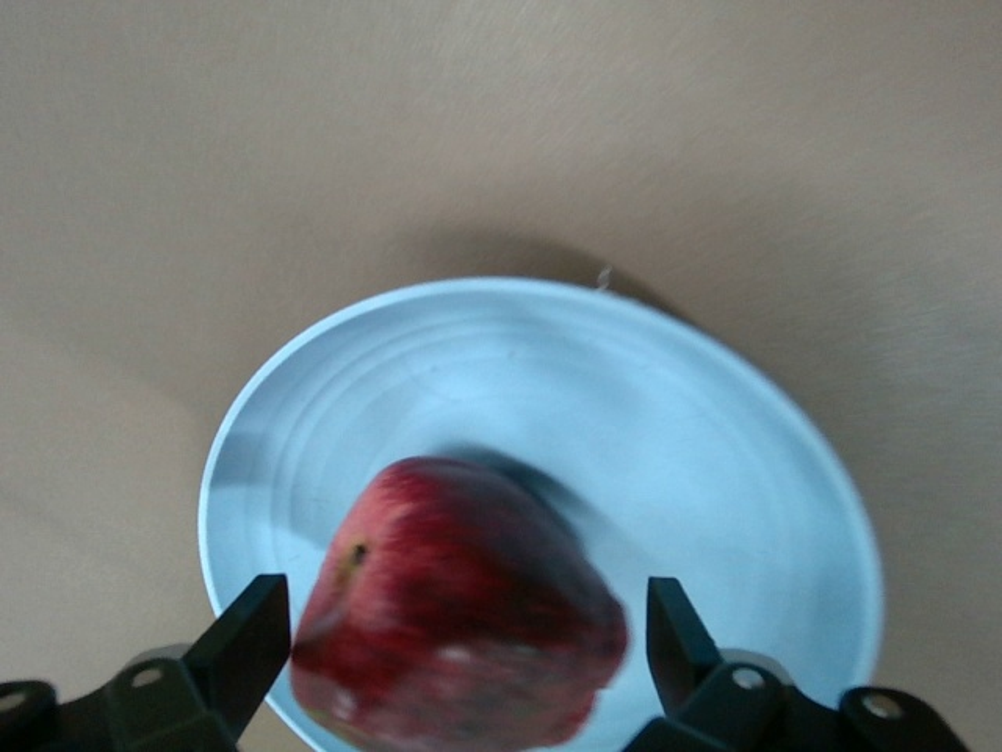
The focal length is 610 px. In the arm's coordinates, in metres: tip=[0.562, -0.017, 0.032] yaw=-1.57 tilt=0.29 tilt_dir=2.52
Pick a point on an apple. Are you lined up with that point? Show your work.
Apple: pixel (461, 627)
Going straight down, the gripper lands at: (467, 612)
Gap right in the picture ≈ 0.005 m
Gap up in the picture ≈ 0.017 m, ignoring height (the point only appears below the landing spot because of the viewpoint)
Picture right, in the arm's axes = (cos(yaw), sin(yaw)) = (cos(-1.57), sin(-1.57)) = (0.001, -1.000)
Picture up, in the arm's axes = (-sin(yaw), cos(yaw)) = (1.000, 0.001)
Move = gap right × picture right + gap up × picture up = 0.005 × (0.001, -1.000) + 0.017 × (1.000, 0.001) = (0.017, -0.005) m
Goal = tip + move = (0.562, -0.017) + (0.017, -0.005) = (0.579, -0.022) m
Length of the move = √(0.017² + (-0.005)²) = 0.018 m
Lined up (within 0.02 m)? 0.018 < 0.02, so yes
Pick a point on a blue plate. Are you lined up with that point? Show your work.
Blue plate: pixel (686, 470)
Going straight down, the gripper lands at: (467, 612)
Gap right in the picture ≈ 0.059 m
Gap up in the picture ≈ 0.030 m
Picture right, in the arm's axes = (cos(yaw), sin(yaw)) = (cos(-1.57), sin(-1.57)) = (0.001, -1.000)
Picture up, in the arm's axes = (-sin(yaw), cos(yaw)) = (1.000, 0.001)
Move = gap right × picture right + gap up × picture up = 0.059 × (0.001, -1.000) + 0.030 × (1.000, 0.001) = (0.030, -0.059) m
Goal = tip + move = (0.562, -0.017) + (0.030, -0.059) = (0.592, -0.076) m
Length of the move = √(0.030² + (-0.059)²) = 0.066 m
Lined up (within 0.02 m)? 0.066 ≥ 0.02, so no
